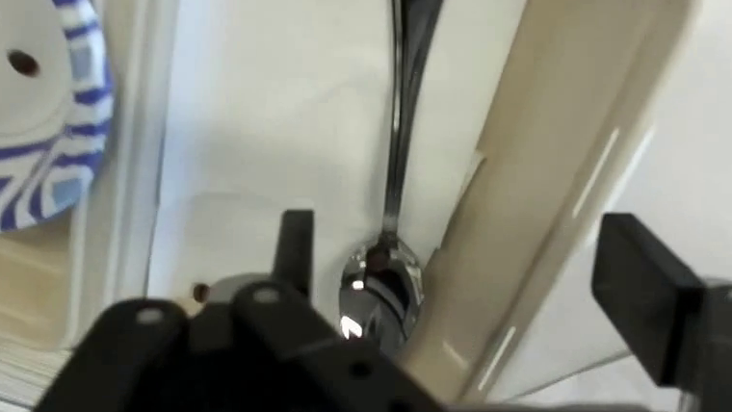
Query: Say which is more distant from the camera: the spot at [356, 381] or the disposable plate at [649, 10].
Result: disposable plate at [649, 10]
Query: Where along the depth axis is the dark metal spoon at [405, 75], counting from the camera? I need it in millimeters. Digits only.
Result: 255
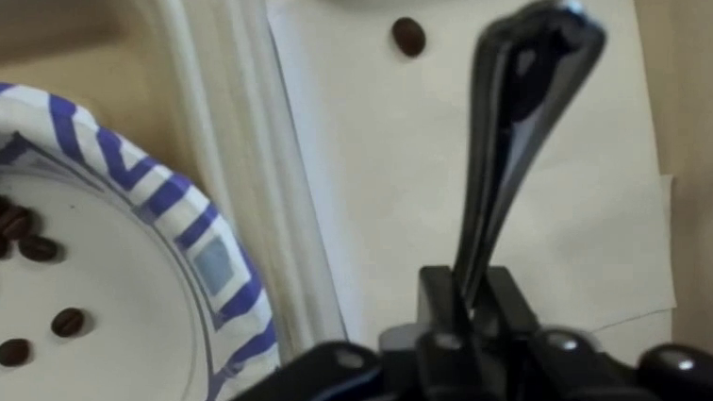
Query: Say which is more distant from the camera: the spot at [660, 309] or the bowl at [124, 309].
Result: spot at [660, 309]
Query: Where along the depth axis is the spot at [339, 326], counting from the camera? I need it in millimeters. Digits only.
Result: 223
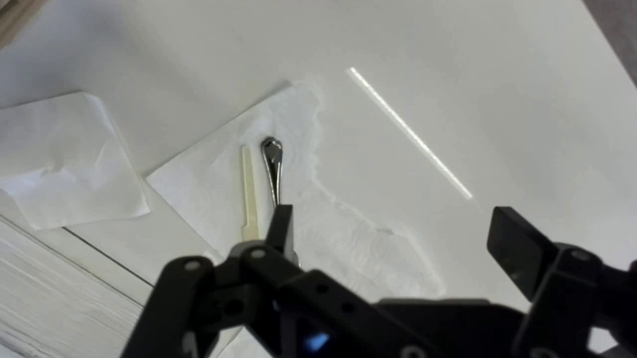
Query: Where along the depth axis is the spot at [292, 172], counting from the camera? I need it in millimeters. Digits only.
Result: 338
